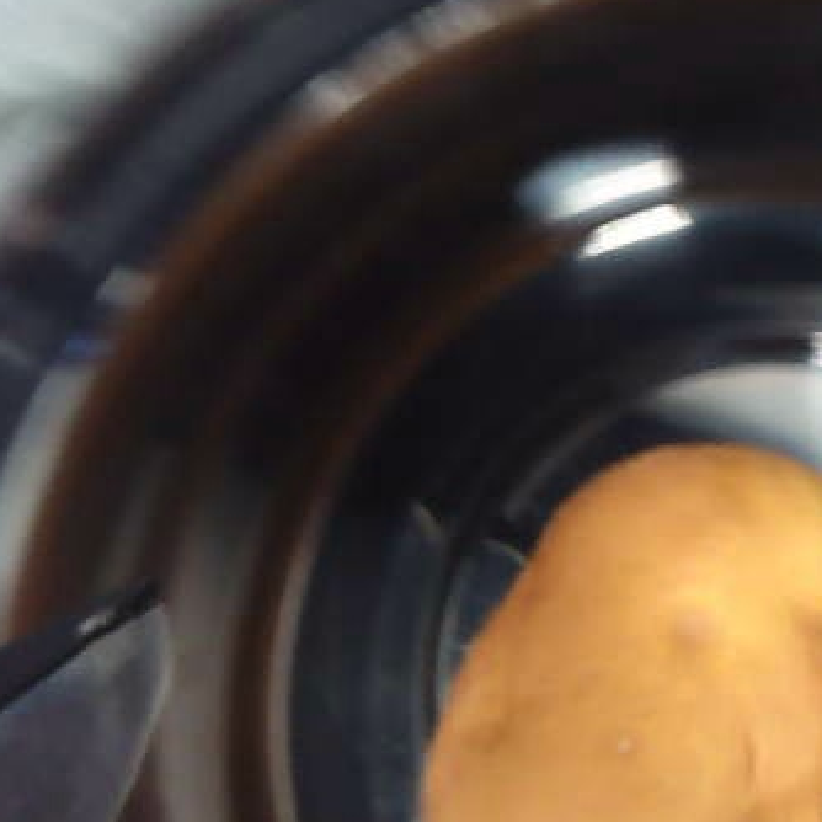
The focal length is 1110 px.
is the orange-brown potato located at (663, 673) left of the jaws
(yes/no) No
I want to point straight at the orange-brown potato located at (663, 673). In my camera view, up or down? Down
